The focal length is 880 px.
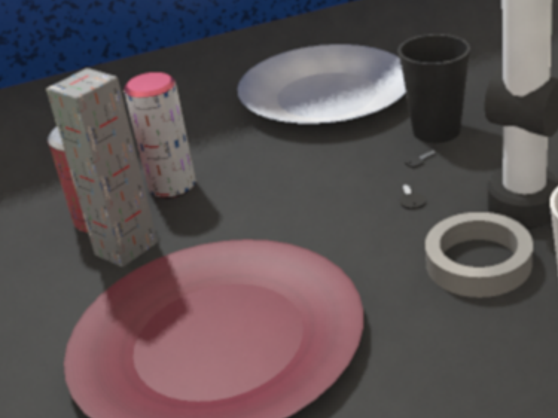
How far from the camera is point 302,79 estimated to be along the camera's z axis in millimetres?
1220

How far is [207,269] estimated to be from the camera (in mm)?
878

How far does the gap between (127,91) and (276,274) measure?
260mm

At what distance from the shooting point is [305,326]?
2.619 ft

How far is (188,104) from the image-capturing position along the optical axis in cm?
120.3

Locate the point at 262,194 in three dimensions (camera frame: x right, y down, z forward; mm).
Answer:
(-18, -17, 997)

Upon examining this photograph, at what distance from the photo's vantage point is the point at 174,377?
77.1cm

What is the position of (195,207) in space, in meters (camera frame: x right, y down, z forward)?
(-0.090, -0.002, 0.992)

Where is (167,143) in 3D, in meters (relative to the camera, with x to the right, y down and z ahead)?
(-0.119, -0.071, 0.972)

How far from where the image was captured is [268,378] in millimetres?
753

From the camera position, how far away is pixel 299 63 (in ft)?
4.074

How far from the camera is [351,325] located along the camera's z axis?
776mm

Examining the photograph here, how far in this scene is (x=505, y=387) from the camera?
70.9 centimetres
